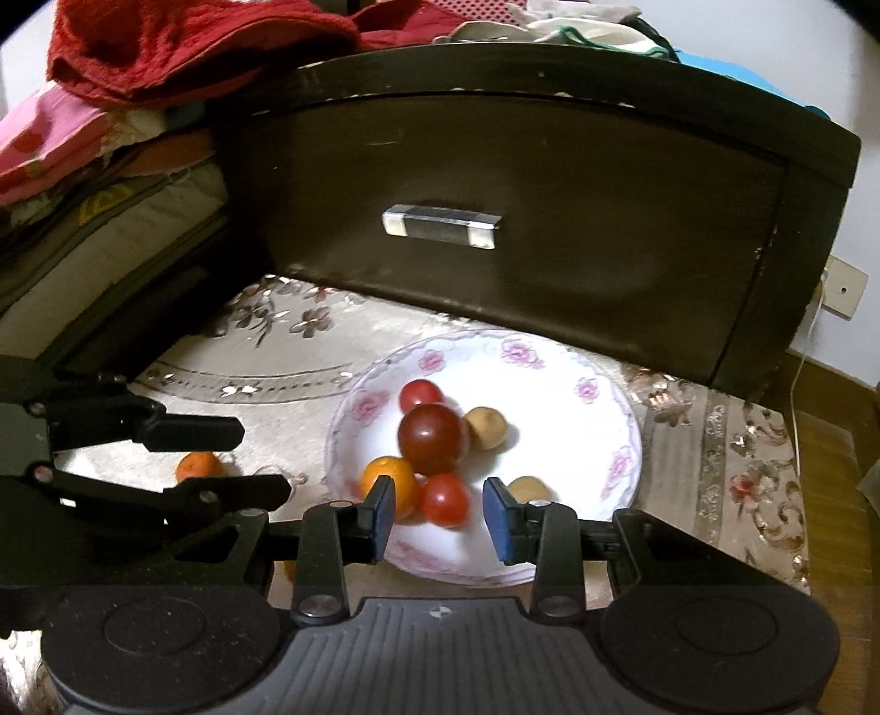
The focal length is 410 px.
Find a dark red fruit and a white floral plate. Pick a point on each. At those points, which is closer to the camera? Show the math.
Dark red fruit: at (432, 436), depth ≈ 21.0 cm
White floral plate: at (566, 379), depth ≈ 26.4 cm
Compare the depths: 21.0 < 26.4
Closer to the camera: dark red fruit
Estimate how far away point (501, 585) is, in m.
0.166
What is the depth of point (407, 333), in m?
0.341
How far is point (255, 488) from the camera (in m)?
0.158
